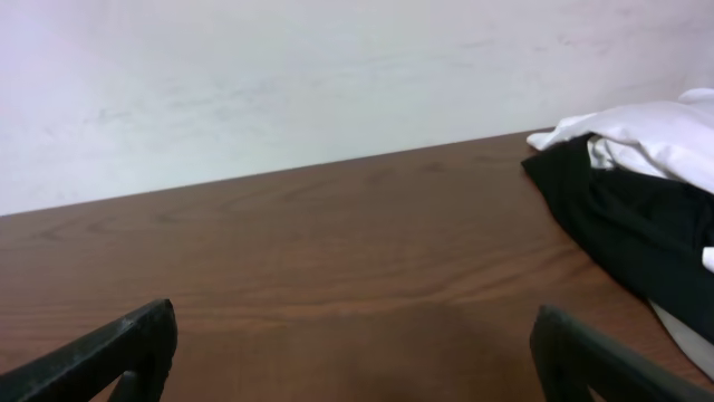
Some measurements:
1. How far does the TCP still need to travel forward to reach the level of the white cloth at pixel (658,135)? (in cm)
About 26.4 cm, forward only.
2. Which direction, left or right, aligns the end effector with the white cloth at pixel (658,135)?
Right!
